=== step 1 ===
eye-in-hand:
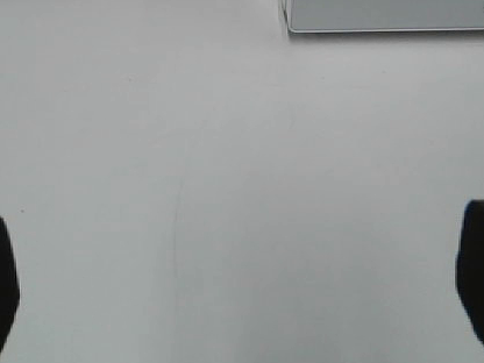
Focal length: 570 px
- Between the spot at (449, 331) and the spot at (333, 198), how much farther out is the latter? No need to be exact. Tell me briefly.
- It's 57 mm farther away.
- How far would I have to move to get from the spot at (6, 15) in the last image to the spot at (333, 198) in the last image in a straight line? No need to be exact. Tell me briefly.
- That's roughly 369 mm.
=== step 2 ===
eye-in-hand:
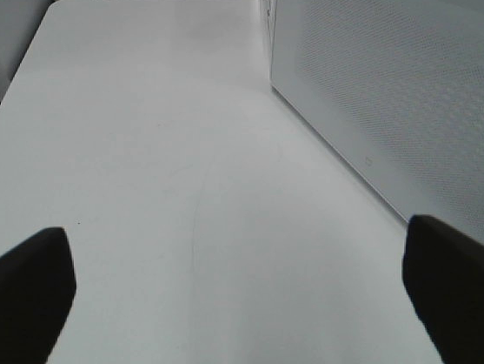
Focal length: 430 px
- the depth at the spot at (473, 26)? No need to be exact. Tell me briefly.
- Somewhere near 271 mm.
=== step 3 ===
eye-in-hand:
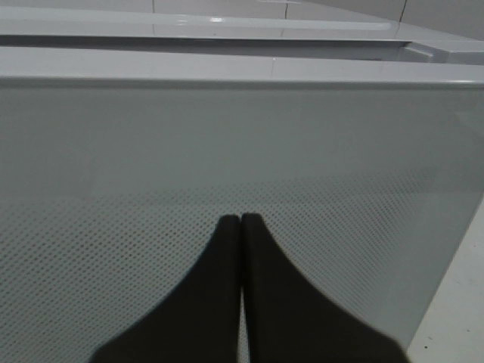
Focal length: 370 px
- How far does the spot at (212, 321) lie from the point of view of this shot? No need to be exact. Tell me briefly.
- It's 63 mm away.
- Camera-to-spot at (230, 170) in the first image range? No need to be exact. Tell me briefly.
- Close to 448 mm.
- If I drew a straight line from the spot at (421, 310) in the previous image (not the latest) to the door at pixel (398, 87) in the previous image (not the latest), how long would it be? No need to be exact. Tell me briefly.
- About 270 mm, straight-line.
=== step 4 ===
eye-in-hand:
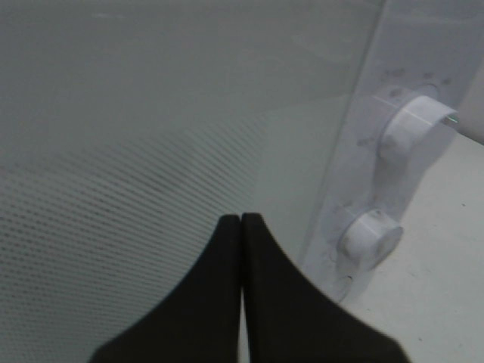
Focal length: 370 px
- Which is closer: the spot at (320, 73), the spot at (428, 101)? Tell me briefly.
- It looks like the spot at (320, 73) is nearer.
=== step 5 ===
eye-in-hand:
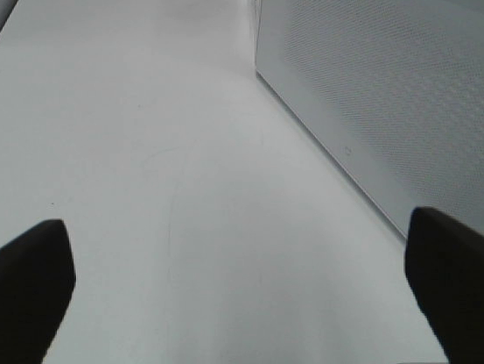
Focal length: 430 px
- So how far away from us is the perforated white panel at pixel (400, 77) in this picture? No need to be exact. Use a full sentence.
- The perforated white panel at pixel (400, 77) sits about 331 mm away.
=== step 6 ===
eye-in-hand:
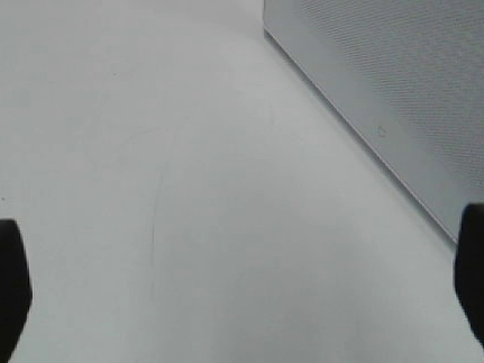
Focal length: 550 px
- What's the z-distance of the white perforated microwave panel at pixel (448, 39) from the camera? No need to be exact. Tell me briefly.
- Maybe 330 mm.
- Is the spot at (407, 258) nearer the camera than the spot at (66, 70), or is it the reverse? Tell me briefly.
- The spot at (407, 258) is closer to the camera.
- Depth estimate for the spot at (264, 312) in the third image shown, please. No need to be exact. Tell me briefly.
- Its depth is about 71 mm.
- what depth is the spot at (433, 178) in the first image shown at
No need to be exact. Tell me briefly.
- Roughly 444 mm from the viewpoint.
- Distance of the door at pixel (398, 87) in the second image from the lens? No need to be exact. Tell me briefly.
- 350 mm or so.
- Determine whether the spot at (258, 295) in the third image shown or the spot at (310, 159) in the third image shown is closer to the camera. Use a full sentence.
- The nearer one is the spot at (258, 295) in the third image shown.
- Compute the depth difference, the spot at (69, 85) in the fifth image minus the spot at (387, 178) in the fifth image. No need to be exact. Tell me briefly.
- My estimate is 113 mm.
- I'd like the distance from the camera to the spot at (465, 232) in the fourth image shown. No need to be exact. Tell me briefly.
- About 413 mm from the camera.
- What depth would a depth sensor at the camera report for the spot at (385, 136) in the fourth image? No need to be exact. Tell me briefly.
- I'd say 175 mm.
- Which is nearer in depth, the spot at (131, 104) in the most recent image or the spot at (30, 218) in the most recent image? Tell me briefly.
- That's the spot at (30, 218) in the most recent image.
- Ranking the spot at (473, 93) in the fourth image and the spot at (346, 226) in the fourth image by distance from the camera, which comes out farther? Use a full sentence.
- The spot at (473, 93) in the fourth image sits farther back.
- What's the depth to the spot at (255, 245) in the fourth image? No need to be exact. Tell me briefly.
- Roughly 96 mm from the viewpoint.
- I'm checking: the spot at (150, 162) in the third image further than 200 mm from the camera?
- No.
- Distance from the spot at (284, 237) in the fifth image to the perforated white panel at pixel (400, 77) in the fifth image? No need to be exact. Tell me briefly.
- My estimate is 172 mm.
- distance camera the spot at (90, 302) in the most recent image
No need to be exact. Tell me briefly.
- Maybe 372 mm.
